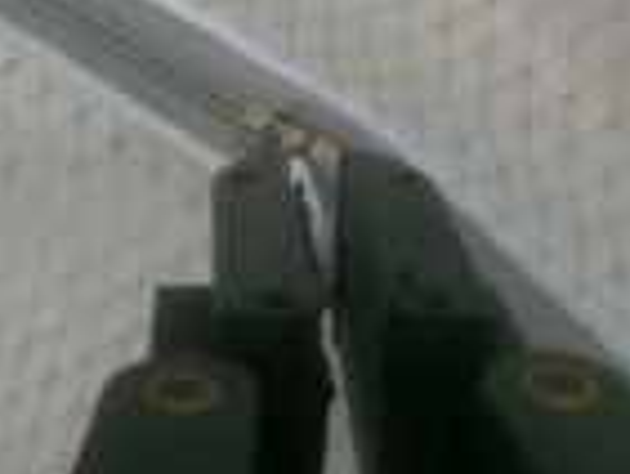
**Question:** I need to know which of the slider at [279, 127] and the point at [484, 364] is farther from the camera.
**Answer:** The slider at [279, 127]

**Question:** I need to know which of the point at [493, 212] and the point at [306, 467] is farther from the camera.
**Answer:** The point at [493, 212]

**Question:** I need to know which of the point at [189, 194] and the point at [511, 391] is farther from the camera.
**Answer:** The point at [189, 194]

